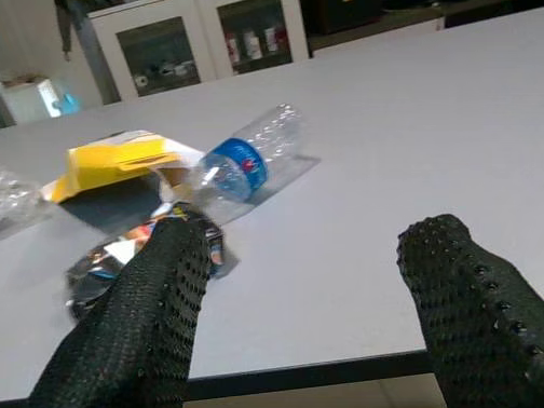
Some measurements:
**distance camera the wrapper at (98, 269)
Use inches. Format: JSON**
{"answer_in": 9.8}

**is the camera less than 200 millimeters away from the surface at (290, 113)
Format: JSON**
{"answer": false}

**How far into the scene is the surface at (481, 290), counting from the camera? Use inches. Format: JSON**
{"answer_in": 2.8}

